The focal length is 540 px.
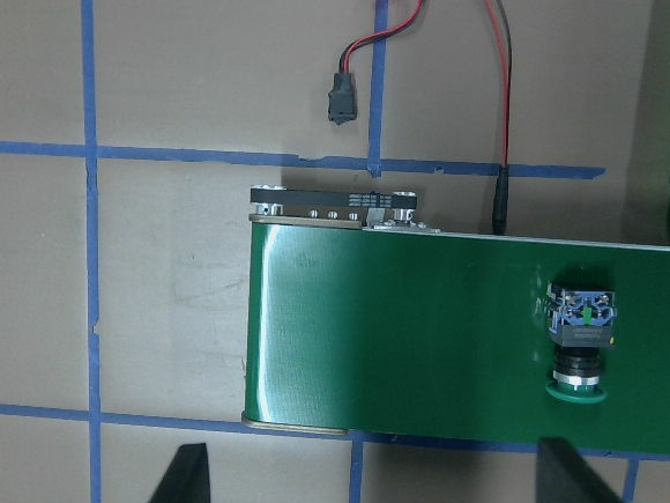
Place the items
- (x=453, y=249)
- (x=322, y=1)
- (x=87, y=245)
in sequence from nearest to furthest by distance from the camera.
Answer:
(x=453, y=249)
(x=322, y=1)
(x=87, y=245)

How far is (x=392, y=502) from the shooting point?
1.569 feet

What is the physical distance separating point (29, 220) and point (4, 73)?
0.406 feet

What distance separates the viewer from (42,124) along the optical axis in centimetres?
44.9

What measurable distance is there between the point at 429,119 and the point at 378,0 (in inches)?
3.95

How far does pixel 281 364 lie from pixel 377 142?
193 mm

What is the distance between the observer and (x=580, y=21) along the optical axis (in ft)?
1.378

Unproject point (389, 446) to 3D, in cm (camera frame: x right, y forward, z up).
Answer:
(4.8, 47.2, -17.3)

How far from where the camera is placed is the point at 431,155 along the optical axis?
43.8 cm

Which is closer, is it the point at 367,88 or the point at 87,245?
the point at 367,88

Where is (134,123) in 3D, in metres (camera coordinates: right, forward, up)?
(-0.167, 0.446, 0.107)

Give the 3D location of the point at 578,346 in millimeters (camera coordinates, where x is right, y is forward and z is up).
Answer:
(166, 366, -65)

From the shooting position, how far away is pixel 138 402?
0.479 meters

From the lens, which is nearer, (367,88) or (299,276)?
(299,276)

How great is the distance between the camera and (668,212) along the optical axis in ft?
1.431

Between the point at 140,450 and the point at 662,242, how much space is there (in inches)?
19.10

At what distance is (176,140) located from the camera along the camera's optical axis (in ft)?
1.463

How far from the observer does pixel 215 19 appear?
43.2cm

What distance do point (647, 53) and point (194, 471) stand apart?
452 mm

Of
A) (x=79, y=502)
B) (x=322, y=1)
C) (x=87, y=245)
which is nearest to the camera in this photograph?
(x=322, y=1)

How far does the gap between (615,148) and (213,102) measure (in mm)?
326

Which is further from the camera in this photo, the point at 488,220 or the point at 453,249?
the point at 488,220

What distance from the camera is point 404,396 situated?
0.390 m
